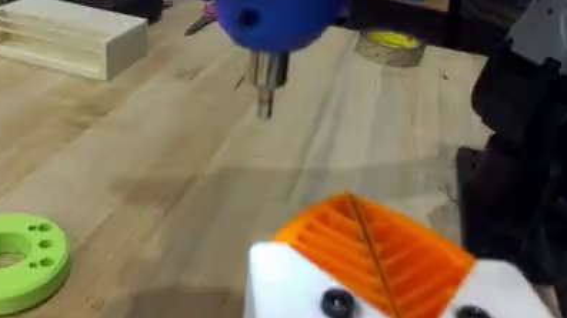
1. How much distance separates the camera from the point at column 353, row 106?
A) 68.3 centimeters
B) 35.7 centimeters
A
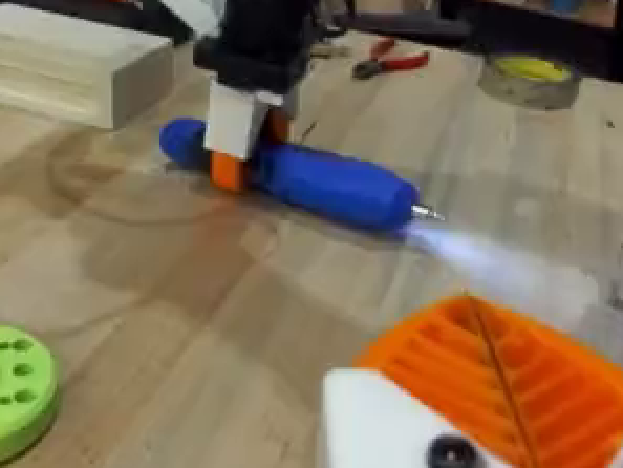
2. How much distance separates the camera from the screwdriver seen at column 305, row 175?
A) 55.4 centimeters
B) 92.8 centimeters
C) 260.8 centimeters
D) 155.6 centimeters
A
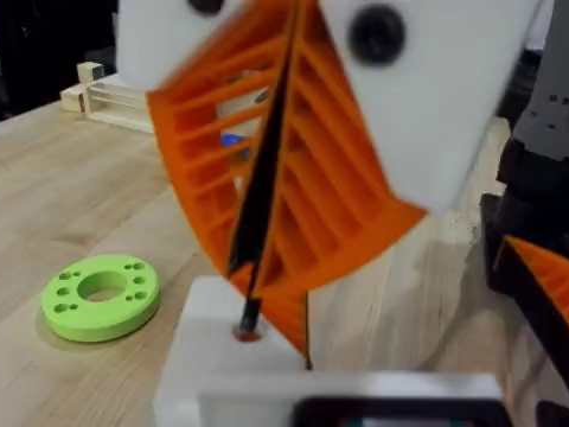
3. How much distance separates the camera from the point at column 122, row 151?
A) 61.4 centimeters
B) 245.4 centimeters
C) 97.5 centimeters
D) 154.7 centimeters
A
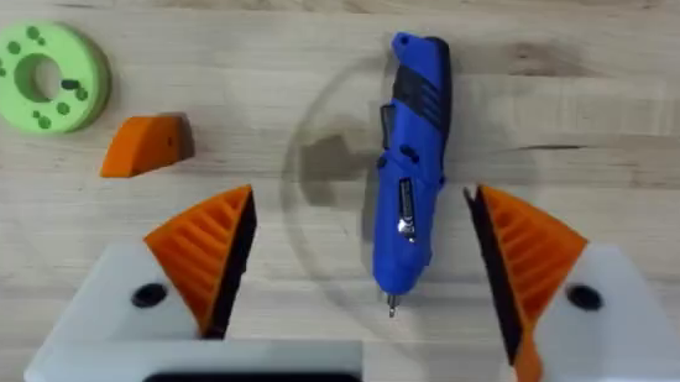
4. How much distance separates the camera from the point at column 419, row 225?
A) 34.6 centimeters
B) 12.9 centimeters
C) 21.1 centimeters
D) 7.9 centimeters
A
